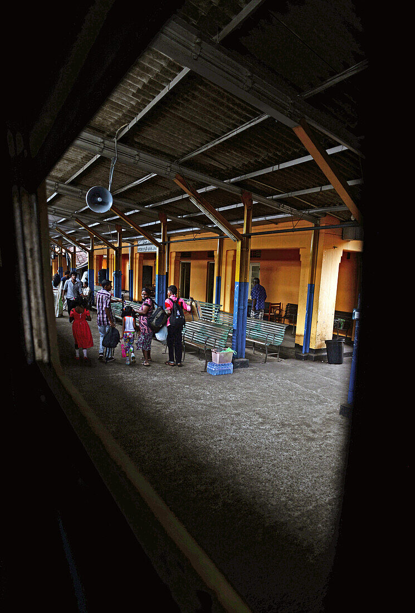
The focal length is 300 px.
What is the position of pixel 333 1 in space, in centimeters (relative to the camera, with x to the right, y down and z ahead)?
(106, -254, 254)

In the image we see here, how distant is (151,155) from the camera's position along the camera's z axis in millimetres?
6758

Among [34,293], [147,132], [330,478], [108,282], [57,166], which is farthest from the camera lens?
[57,166]

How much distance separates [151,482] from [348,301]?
11.6m

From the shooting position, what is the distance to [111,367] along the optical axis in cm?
703

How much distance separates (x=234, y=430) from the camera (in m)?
4.41

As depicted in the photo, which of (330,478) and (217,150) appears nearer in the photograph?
(330,478)

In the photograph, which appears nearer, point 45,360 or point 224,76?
point 45,360

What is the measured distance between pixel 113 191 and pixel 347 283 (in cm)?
955

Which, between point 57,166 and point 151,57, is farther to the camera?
point 57,166

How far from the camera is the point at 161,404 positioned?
5.18 m

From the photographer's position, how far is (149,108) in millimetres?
5012

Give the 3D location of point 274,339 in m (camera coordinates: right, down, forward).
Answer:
(1.89, 0.94, 8.61)

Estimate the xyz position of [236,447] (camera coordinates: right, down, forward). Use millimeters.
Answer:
(379, 1841, 3980)

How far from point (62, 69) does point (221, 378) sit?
6.03 meters

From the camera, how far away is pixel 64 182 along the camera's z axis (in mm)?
10422

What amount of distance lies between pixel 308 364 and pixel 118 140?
7.53 metres

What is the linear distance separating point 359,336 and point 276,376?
286 inches

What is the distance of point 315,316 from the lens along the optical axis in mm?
9656

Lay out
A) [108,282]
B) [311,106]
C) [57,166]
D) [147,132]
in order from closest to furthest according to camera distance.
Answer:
[311,106]
[147,132]
[108,282]
[57,166]

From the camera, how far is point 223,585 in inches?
39.6

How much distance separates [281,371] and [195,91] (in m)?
6.22

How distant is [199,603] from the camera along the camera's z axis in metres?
0.87
